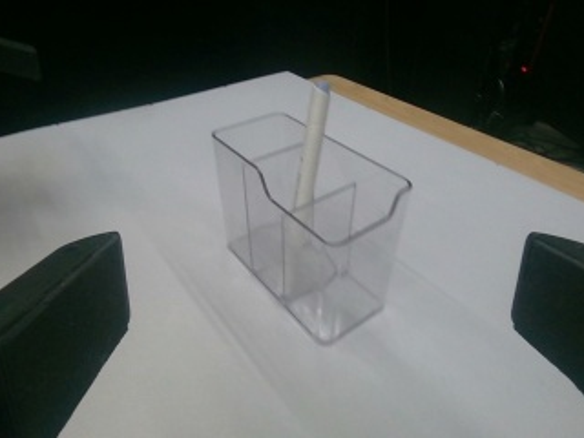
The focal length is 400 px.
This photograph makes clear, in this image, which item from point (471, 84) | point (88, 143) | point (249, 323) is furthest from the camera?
point (471, 84)

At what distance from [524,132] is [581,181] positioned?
1.83 meters

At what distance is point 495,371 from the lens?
0.803 feet

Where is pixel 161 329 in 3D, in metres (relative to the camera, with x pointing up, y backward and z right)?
(-0.074, -0.263, -0.088)

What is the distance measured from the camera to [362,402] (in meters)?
0.23

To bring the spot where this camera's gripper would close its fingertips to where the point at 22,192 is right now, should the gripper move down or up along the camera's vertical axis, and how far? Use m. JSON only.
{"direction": "up", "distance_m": 0.033}

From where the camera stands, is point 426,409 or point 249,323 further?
point 249,323

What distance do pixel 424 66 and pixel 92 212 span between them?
1.56 m

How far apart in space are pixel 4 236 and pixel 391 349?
331mm

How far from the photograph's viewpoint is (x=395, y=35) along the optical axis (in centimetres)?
154.2

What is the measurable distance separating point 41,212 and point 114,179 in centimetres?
7.8

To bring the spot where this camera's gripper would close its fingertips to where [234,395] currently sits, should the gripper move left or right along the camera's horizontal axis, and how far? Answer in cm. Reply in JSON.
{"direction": "left", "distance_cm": 3.8}

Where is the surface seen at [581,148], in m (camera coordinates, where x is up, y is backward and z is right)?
(0.317, -1.825, 1.301)

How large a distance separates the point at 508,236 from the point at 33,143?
532 millimetres

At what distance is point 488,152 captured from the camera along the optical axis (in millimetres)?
505

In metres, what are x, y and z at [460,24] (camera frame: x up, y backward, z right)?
(0.742, -1.529, 0.642)

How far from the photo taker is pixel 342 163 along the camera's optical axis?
26.2 cm

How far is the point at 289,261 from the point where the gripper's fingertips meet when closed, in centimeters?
13.3

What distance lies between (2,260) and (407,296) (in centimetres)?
31.9

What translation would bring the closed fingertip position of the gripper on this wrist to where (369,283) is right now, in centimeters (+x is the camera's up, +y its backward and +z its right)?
(-3.4, -13.7, 4.4)

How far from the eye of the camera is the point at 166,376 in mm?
235

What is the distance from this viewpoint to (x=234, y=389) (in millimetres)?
230

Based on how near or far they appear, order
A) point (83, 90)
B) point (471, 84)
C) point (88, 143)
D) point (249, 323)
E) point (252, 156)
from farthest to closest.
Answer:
point (471, 84), point (83, 90), point (88, 143), point (252, 156), point (249, 323)

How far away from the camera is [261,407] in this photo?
0.22 m

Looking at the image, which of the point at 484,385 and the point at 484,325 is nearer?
the point at 484,385

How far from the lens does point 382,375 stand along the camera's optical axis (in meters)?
0.24

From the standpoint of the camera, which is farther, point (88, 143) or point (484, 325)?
point (88, 143)
